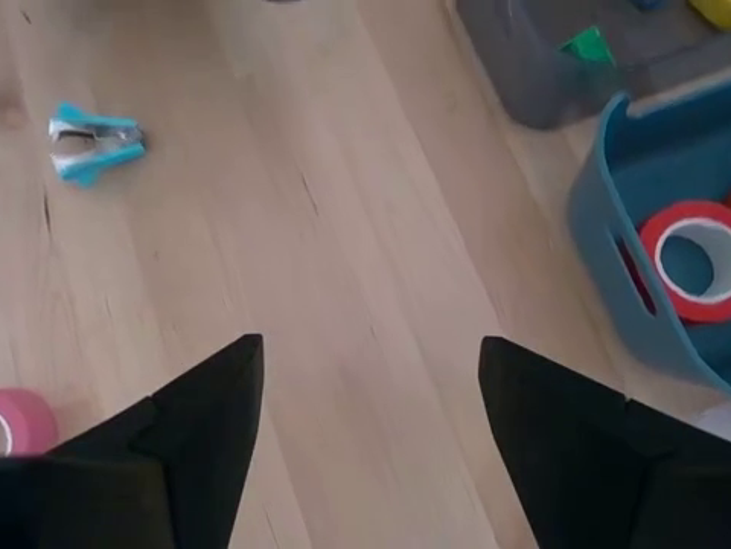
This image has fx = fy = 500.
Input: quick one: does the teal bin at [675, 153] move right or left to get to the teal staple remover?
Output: Left.
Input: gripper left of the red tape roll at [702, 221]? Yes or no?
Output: Yes.
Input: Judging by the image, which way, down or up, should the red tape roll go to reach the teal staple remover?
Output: Up.
